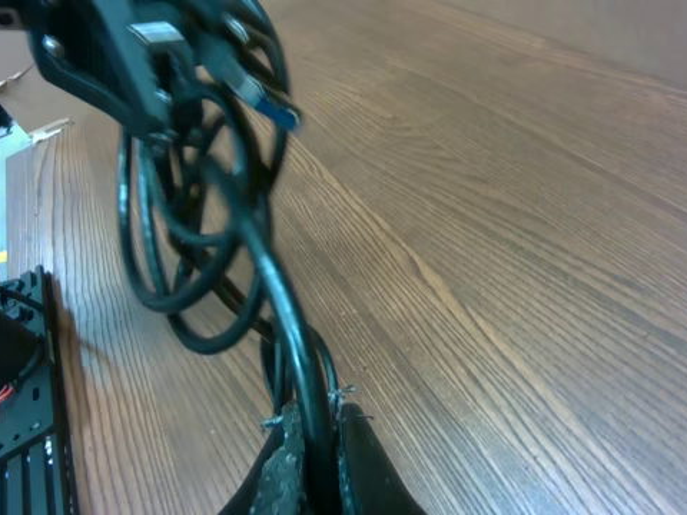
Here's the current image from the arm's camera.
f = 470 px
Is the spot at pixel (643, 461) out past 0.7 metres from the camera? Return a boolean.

False

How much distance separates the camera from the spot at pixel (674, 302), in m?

Around 0.37 metres.

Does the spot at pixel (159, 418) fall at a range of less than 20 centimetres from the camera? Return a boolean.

False

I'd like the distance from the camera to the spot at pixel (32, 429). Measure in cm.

Around 40 centimetres.

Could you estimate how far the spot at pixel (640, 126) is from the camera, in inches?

Around 20 inches.

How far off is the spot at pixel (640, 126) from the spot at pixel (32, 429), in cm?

Around 68 centimetres.

